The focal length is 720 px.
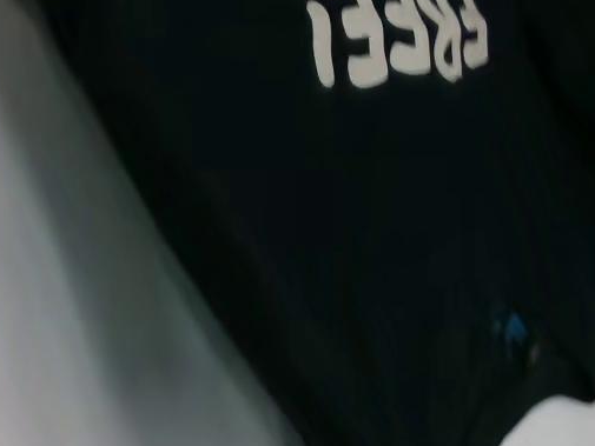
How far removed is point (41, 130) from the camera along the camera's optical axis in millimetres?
196

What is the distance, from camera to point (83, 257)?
0.199 meters

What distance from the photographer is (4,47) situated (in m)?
0.192

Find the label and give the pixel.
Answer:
(513, 332)

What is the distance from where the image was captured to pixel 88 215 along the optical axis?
203mm

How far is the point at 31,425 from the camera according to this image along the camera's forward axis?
0.178m

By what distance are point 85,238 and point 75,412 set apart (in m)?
0.048

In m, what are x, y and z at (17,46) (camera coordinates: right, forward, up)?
(-0.077, 0.196, 0.049)

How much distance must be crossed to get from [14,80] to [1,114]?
0.011 metres

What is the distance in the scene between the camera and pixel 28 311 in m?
0.184

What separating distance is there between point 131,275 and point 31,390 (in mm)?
44

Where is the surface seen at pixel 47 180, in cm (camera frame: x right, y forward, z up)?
(-6.9, 19.5, 1.2)

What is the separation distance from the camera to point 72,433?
0.612ft

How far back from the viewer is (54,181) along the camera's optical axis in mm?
197

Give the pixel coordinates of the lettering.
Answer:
(405, 58)

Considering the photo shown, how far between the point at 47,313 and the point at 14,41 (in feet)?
0.247
